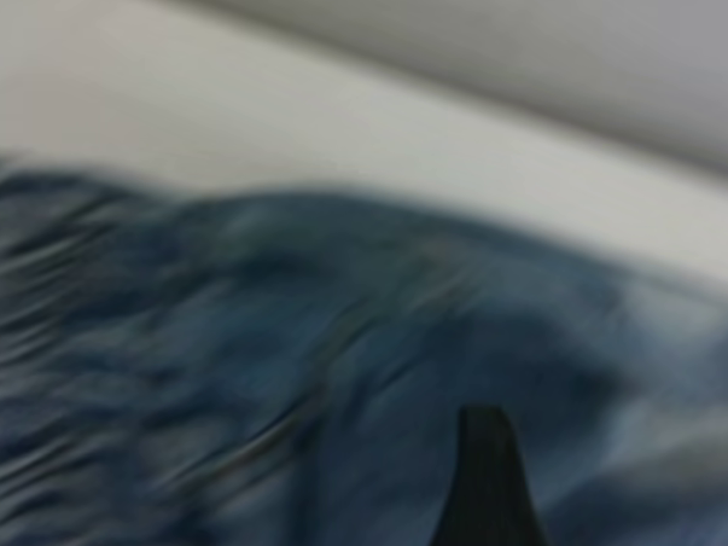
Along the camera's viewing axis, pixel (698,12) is 32.8 cm out.
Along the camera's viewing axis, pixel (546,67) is 30.5 cm out.
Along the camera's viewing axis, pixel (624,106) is 33.8 cm out.
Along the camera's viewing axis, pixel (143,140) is 19.4 cm out.
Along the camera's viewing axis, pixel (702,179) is 35.3 cm out.
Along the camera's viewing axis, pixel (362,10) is 24.9 cm out.
